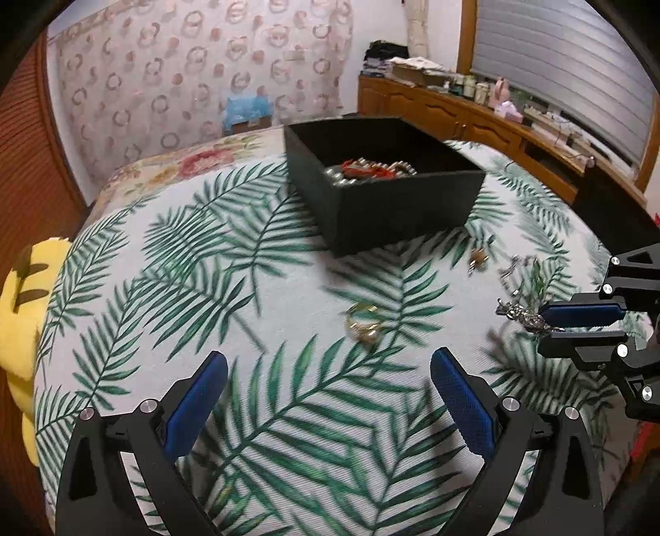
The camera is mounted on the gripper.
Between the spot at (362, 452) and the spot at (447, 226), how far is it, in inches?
approx. 6.8 in
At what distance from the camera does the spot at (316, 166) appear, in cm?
approx. 14.4 cm
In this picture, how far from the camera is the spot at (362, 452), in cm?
approx. 9.7 cm
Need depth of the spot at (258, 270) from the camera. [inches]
approx. 6.4 in
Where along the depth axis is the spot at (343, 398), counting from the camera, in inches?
approx. 4.5 in
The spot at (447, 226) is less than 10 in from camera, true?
yes
